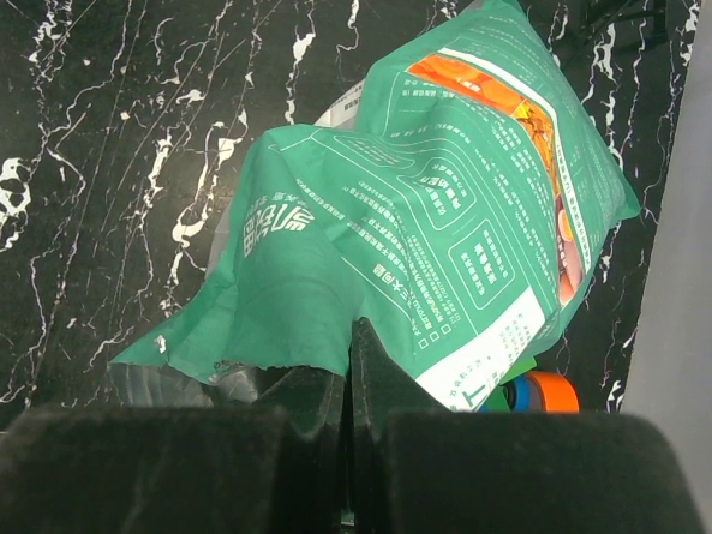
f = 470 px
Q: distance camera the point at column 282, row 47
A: I'd estimate 394 mm.
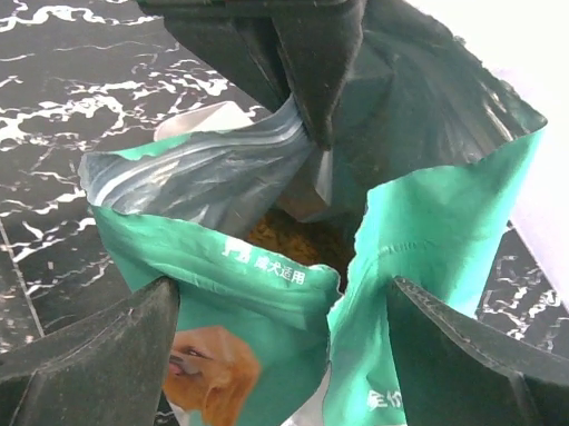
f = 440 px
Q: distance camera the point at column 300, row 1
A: I'd estimate 100 mm.
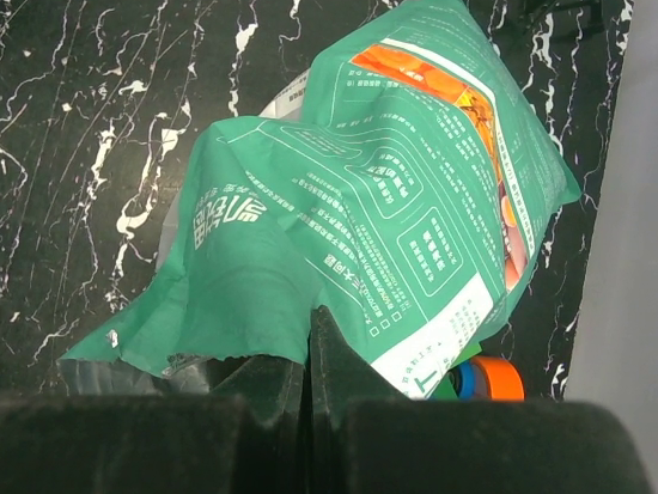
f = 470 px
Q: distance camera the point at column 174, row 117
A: I'd estimate 381 mm.
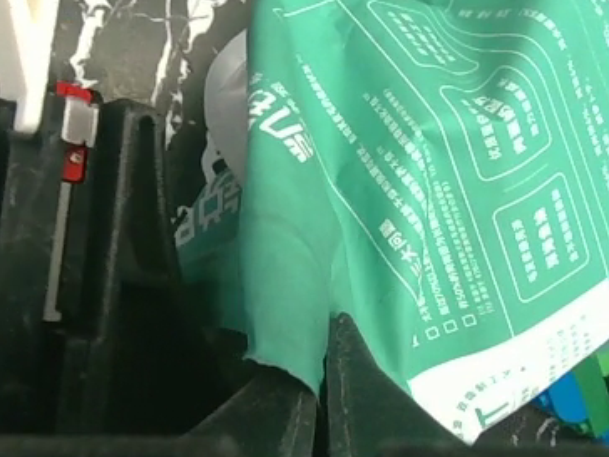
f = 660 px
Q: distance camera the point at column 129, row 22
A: I'd estimate 309 mm.
